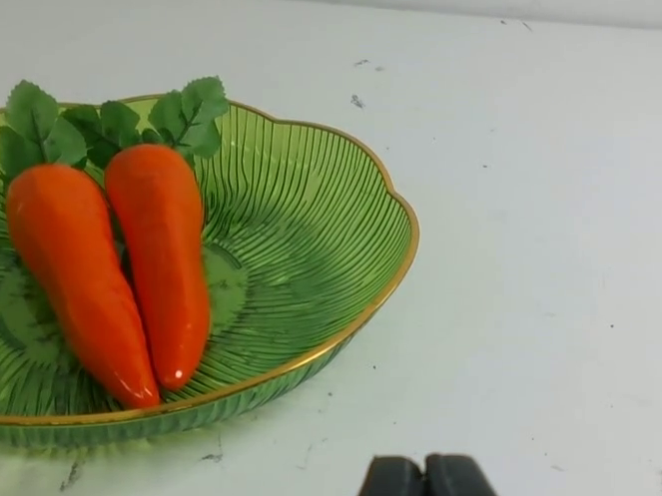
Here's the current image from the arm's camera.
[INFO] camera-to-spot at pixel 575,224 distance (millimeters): 463
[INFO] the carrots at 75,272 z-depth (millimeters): 361
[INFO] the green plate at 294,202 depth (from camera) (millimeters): 454
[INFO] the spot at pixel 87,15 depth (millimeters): 716
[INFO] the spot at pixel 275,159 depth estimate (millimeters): 469
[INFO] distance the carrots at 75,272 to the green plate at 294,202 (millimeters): 127
